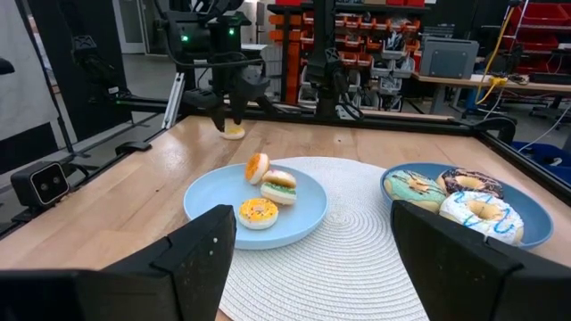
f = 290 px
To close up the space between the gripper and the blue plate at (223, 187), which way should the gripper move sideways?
left

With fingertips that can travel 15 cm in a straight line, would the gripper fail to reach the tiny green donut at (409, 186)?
yes

